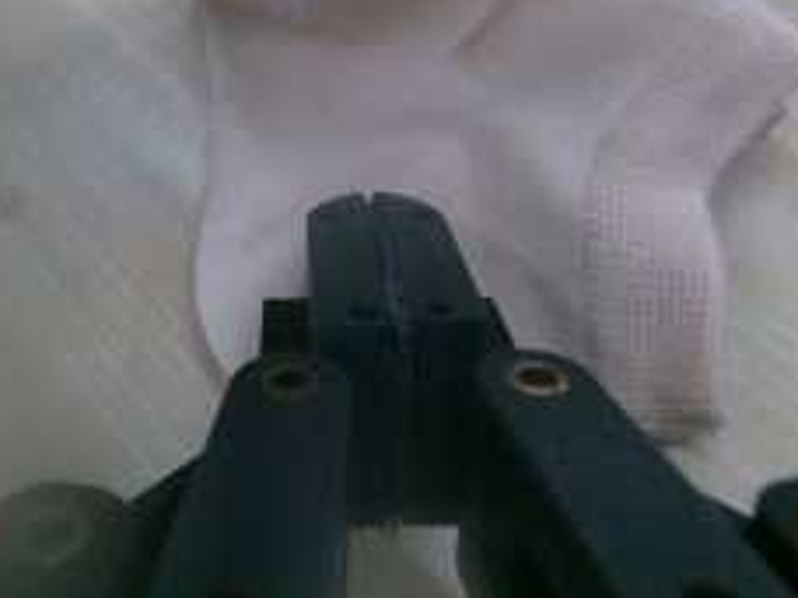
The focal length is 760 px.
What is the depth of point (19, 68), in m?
0.15
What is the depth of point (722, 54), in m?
0.10
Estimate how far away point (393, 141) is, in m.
0.11
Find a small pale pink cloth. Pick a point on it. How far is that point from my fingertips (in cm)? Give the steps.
Where the fingertips would meet: at (362, 271), depth ≈ 11.2 cm
Small pale pink cloth: at (502, 61), depth ≈ 11.6 cm
Ahead = object depth - fingertip depth = 11.6 - 11.2 = 0.4 cm
Right of the fingertips ≈ 2.2 cm
Down from the fingertips ≈ -3.2 cm
Distance = √(ahead² + right² + down²) = √(0.4² + 2.2² + (-3.2)²) = 3.9 cm
